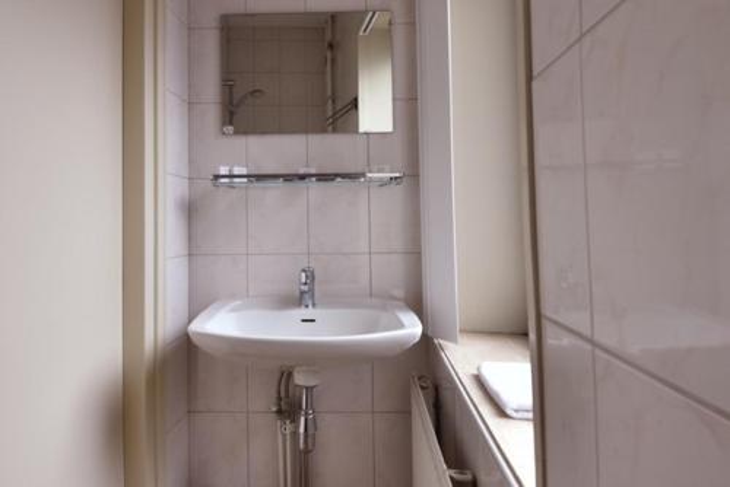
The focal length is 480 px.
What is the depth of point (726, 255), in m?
0.322
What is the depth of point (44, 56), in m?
0.815
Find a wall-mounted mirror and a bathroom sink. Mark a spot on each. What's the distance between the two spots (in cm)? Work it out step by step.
Wall-mounted mirror: at (307, 73), depth: about 123.9 cm
Bathroom sink: at (305, 330), depth: about 111.4 cm
Offset in the image plane: about 63.9 cm
Depth offset = 123.9 - 111.4 = 12.5 cm
Total distance = sqrt(offset in the image plane^2 + depth offset^2) = sqrt(63.9^2 + 12.5^2) = 65.1 cm
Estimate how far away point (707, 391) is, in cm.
33.1
